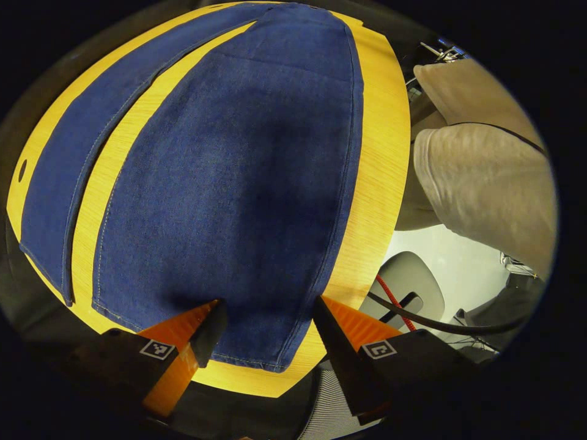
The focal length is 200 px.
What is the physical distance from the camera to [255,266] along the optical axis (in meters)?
0.062

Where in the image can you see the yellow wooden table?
(382, 170)

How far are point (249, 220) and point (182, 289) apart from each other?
0.038 meters

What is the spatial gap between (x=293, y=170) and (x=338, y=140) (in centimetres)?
2.4

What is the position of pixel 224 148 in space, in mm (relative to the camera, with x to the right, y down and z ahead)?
(-24, -30, 63)

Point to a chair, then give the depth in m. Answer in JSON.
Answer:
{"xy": [412, 288], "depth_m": 0.203}

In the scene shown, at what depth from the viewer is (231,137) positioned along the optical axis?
64mm

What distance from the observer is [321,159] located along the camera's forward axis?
6.7 centimetres

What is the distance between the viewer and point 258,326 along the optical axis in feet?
0.194

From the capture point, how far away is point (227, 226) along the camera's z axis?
6.2cm

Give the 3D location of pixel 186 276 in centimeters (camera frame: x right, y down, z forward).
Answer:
(-3.6, 2.3, 5.8)

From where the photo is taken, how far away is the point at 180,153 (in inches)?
2.40

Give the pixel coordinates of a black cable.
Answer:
(443, 327)

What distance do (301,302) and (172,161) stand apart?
7.5 cm

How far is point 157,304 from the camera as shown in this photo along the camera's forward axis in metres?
0.054

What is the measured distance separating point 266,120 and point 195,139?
1.12 inches

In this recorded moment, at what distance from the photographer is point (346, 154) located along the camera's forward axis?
6.8 cm

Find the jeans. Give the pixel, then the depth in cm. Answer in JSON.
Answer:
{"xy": [217, 183], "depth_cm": 6.2}
